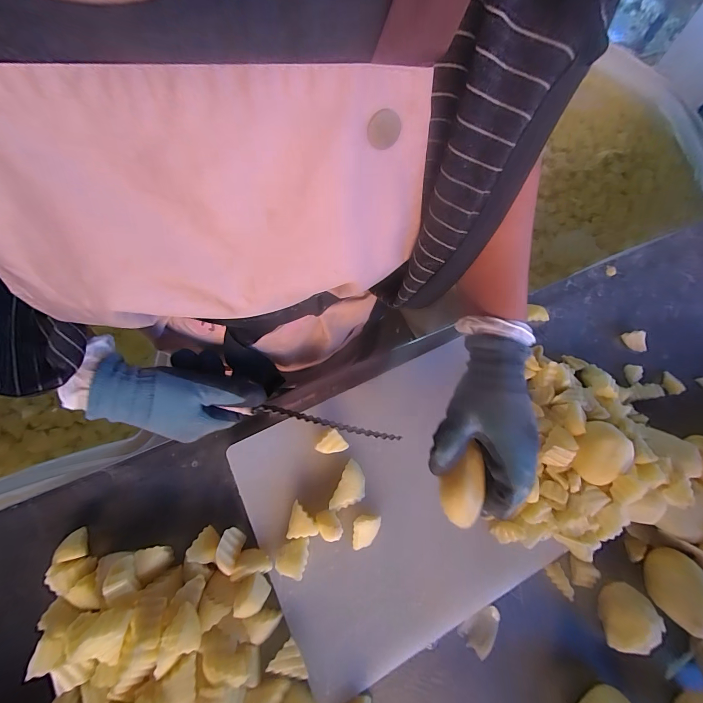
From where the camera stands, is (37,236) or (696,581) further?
(696,581)

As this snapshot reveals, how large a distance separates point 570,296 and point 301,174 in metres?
0.455

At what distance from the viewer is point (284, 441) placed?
368 millimetres

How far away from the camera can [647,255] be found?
491 mm

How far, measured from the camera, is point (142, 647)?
27.2 cm

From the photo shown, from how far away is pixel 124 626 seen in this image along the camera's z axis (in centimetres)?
27.9

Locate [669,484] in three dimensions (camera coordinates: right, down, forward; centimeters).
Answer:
(31.3, 13.1, 32.8)

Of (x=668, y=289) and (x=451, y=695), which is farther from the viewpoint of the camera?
(x=668, y=289)

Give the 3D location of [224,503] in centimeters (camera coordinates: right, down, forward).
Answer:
(-13.5, 16.1, 35.3)

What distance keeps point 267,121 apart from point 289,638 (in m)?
0.392

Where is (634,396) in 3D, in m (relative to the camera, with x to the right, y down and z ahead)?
(0.350, 0.056, 0.412)

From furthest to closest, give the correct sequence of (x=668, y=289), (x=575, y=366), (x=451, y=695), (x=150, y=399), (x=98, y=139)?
(x=668, y=289) > (x=575, y=366) > (x=451, y=695) > (x=150, y=399) > (x=98, y=139)

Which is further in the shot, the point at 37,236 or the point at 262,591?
the point at 262,591

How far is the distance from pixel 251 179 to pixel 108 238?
0.075m

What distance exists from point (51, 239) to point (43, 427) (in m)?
0.630

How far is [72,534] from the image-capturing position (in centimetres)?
33.5

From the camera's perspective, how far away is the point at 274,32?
0.122 m

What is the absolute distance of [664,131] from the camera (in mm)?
877

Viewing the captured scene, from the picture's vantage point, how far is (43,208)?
14.8cm

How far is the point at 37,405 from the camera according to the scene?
0.604 metres

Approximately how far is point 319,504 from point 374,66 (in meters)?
0.348

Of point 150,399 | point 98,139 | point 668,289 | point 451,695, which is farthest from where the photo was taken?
point 668,289
